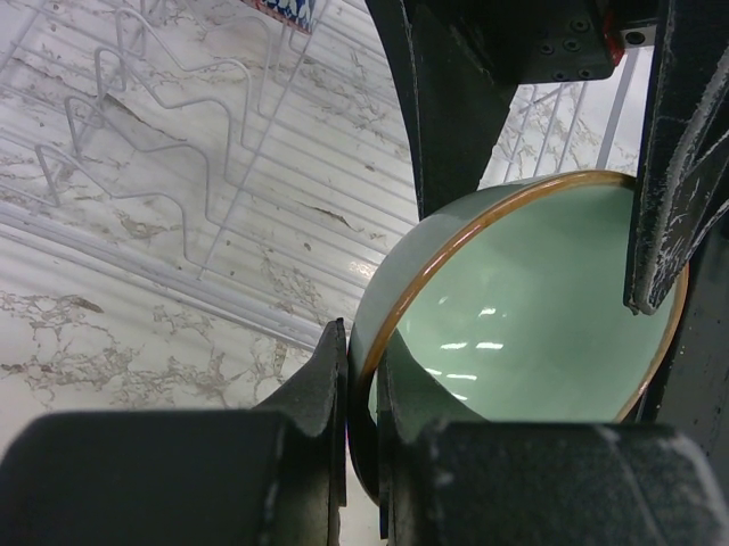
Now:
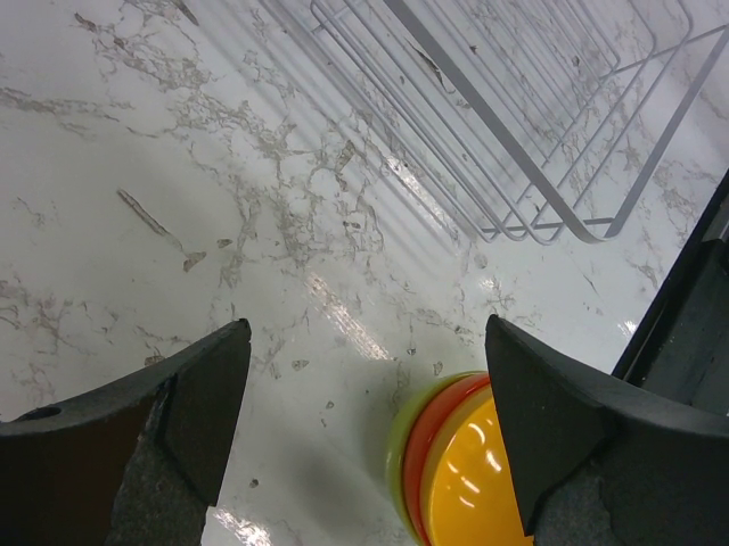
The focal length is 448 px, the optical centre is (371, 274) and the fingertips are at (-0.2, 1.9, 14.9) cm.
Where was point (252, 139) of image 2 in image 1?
[190, 388]
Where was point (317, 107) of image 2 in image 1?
[236, 324]
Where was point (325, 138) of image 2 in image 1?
[254, 350]
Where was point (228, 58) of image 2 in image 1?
[140, 326]
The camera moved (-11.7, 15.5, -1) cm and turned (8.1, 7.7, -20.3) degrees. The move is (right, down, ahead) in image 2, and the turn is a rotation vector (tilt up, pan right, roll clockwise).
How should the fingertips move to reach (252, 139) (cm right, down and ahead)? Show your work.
Match in image 1: (190, 388)
Lens distortion: small
Corrected for the turn = (190, 388) rotated by (-8.1, -7.7, 20.3) degrees = (63, 377)
Disparity in y = 377 - 139 = 238 px
Pixels from centre = 377 - 274 = 103 px
Depth = (focal length * move down - pixels from centre * move ahead) / disparity = (448 * 15.5 - 103 * (-1)) / 238 = (6944 - (-103)) / 238 = 7047 / 238 = 29.6 cm
Right of the camera = (x - centre x) * depth / focal length = (252 - 371) * 29.6 / 448 = -7.9 cm
Down from the camera = (y - centre y) * depth / focal length = (139 - 274) * 29.6 / 448 = -8.9 cm
Offset = (right, down, depth) - fingertips = (-7.9, -8.9, 29.6) - (-0.2, 1.9, 14.9) = (-7.7, -10.8, 14.7) cm
Would closing now pinch that exact spot? no
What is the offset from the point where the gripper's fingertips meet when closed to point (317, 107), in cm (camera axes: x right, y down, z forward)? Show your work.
Match in image 1: (236, 324)
Lens distortion: small
Corrected for the turn = (236, 324) rotated by (-8.1, -7.7, 20.3) degrees = (144, 327)
Disparity in y = 327 - 107 = 220 px
Pixels from centre = 327 - 274 = 53 px
Depth = (focal length * move down - pixels from centre * move ahead) / disparity = (448 * 15.5 - 53 * (-1)) / 220 = (6944 - (-53)) / 220 = 6997 / 220 = 31.8 cm
Right of the camera ≈ -3.9 cm
Down from the camera ≈ -12.0 cm
Offset = (right, down, depth) - fingertips = (-3.9, -12.0, 31.8) - (-0.2, 1.9, 14.9) = (-3.7, -13.9, 16.9) cm
Would closing now pinch that exact spot? no
